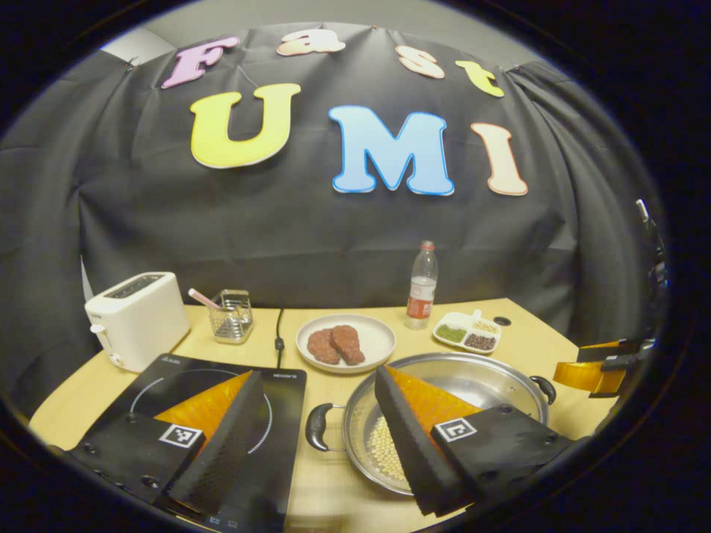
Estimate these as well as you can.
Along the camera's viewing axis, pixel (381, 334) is 21 inches out.
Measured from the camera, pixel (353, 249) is 26 inches away.
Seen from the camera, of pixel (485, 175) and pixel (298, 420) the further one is pixel (485, 175).
